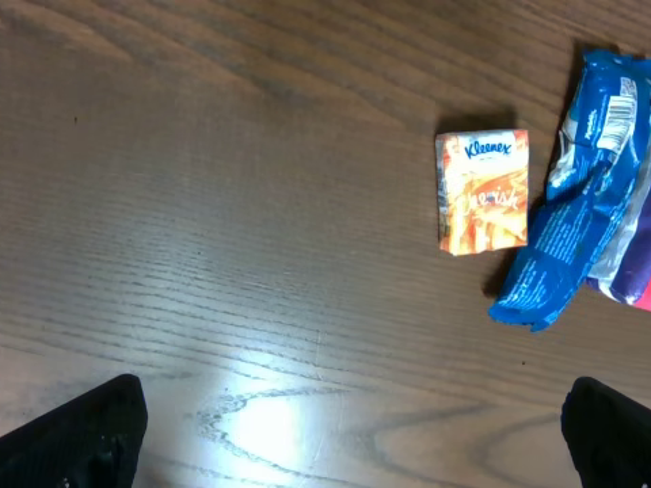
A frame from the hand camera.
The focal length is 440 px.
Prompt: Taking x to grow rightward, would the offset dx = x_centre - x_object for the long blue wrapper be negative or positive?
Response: negative

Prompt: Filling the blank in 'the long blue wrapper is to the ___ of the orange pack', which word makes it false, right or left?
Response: left

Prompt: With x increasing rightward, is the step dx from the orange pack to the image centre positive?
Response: no

